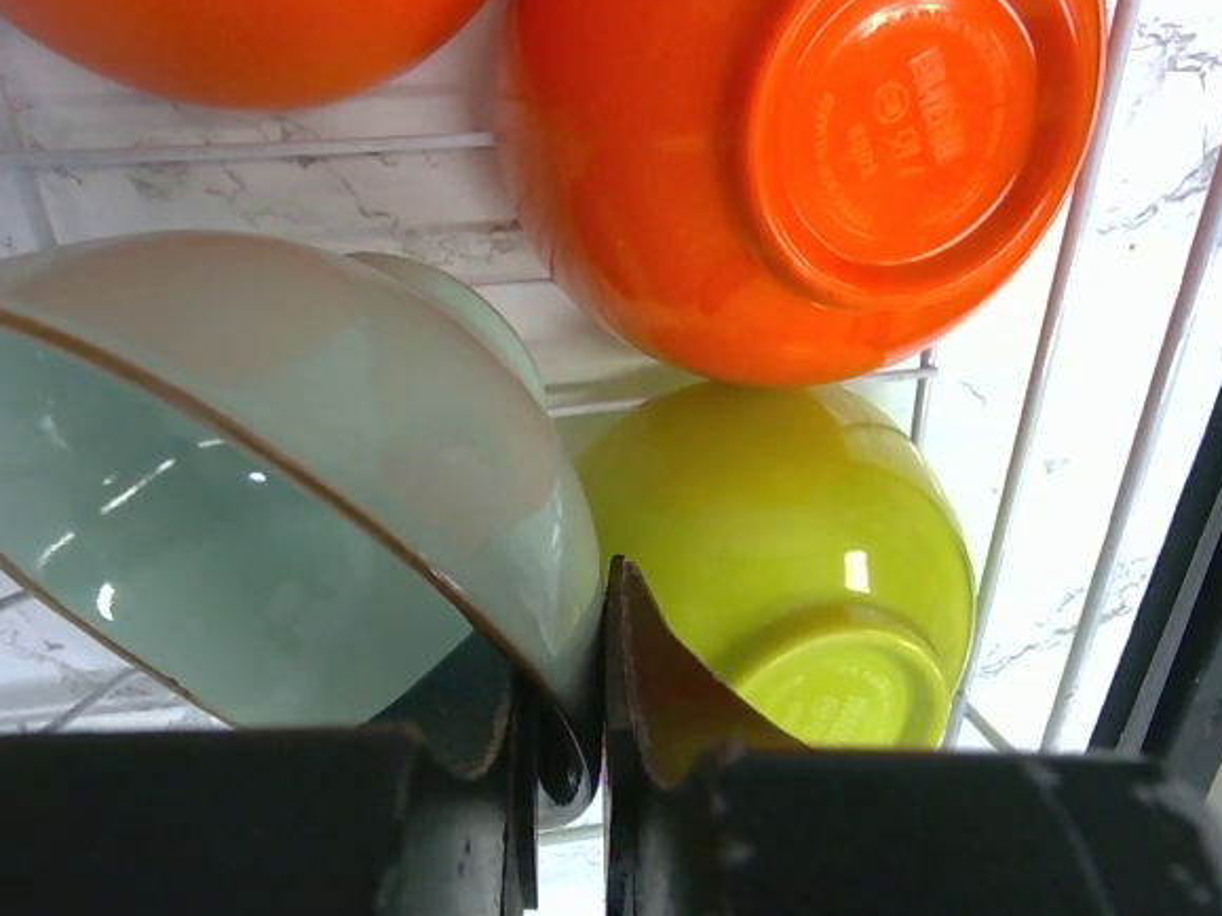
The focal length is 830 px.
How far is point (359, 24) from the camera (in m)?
0.12
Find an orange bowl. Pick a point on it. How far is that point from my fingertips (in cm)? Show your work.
Where the fingertips would meet: pixel (577, 575), depth ≈ 14.9 cm
Orange bowl: pixel (777, 167), depth ≈ 11.4 cm
Ahead = object depth − fingertip depth = 11.4 − 14.9 = -3.5 cm
Right of the fingertips ≈ 2.8 cm
Down from the fingertips ≈ -6.1 cm
Total distance = √(ahead² + right² + down²) = √((-3.5)² + 2.8² + (-6.1)²) = 7.6 cm
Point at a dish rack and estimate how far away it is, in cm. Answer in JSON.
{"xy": [1060, 435], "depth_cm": 24.1}
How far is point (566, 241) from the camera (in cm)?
15.2
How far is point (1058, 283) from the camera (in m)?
0.22
